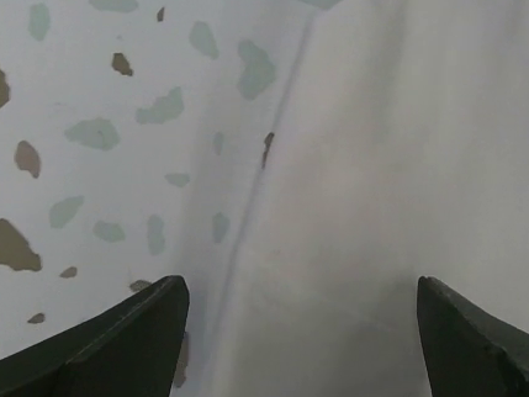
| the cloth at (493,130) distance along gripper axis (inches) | 2.2 |
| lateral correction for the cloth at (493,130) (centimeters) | right 6.9 |
